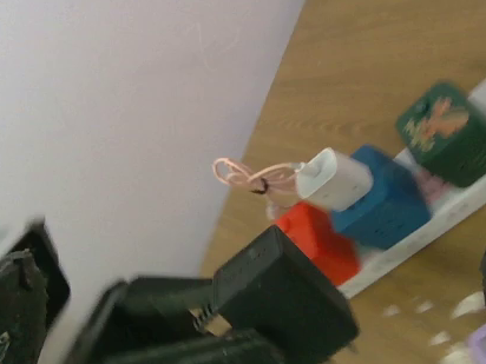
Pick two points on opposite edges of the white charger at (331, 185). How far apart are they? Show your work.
Physical size ~ 4.6 cm
Edge pixels: (321, 206), (346, 155)
Size in pixels = sqrt((346 - 321)**2 + (206 - 155)**2) = 57 px
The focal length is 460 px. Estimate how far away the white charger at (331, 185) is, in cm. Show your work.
Depth = focal length * physical size / size in pixels = 460 * 4.6 / 57 = 37.1 cm
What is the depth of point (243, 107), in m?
0.77
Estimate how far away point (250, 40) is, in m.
0.78
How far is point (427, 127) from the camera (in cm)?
34.4
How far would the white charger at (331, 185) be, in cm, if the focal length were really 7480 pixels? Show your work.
Depth = focal length * physical size / size in pixels = 7480 * 4.6 / 57 = 603.6 cm
